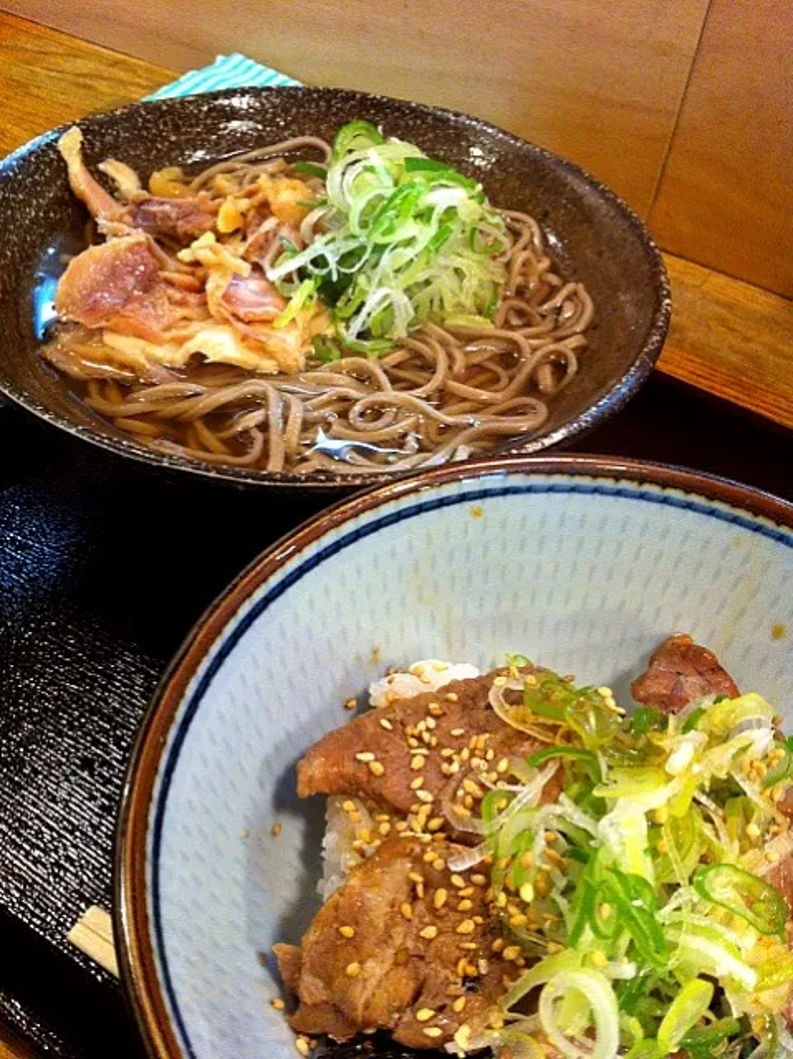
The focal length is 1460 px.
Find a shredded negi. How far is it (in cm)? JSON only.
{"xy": [394, 245], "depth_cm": 42.9}
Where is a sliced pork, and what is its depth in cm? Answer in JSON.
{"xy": [416, 752], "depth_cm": 29.4}
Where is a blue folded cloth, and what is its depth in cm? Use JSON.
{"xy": [224, 78], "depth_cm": 56.9}
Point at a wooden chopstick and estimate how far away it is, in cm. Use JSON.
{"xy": [96, 939], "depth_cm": 31.0}
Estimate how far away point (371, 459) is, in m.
0.412
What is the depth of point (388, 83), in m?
0.578
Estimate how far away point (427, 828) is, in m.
0.287
